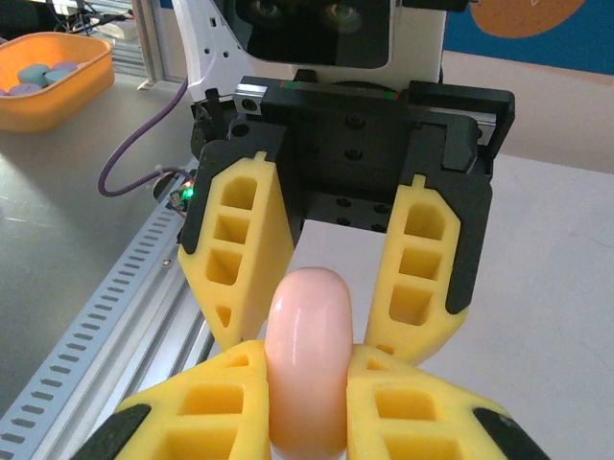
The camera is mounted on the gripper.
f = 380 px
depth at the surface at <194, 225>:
4.7 in.
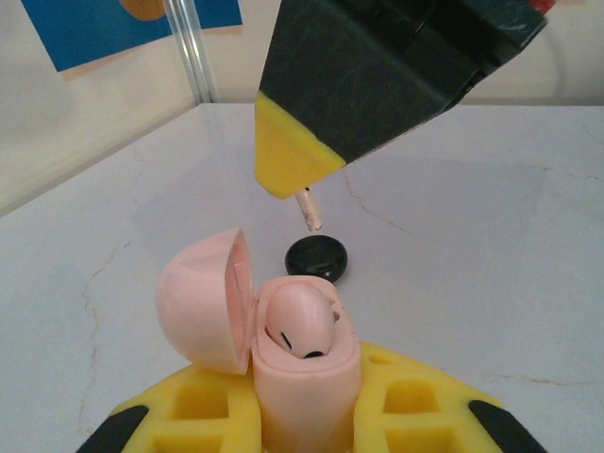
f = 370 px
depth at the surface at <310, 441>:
2.5 in.
